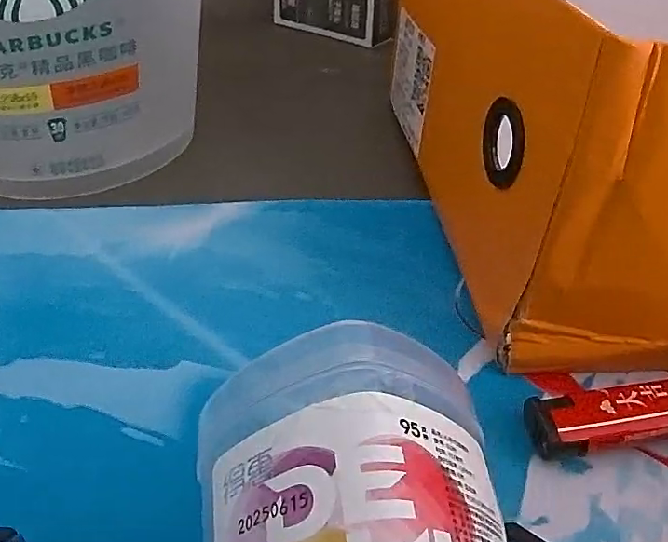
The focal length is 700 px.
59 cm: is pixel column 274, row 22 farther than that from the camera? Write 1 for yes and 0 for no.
0

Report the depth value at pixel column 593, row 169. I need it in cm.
Pixel column 593, row 169 sits about 16.2 cm away.

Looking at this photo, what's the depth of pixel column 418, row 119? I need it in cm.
Somewhere near 29.1 cm.

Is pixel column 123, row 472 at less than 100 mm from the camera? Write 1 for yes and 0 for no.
0

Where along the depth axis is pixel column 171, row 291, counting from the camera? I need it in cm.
Close to 22.4 cm.

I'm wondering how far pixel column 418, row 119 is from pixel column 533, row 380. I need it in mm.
Best guess: 133 mm.

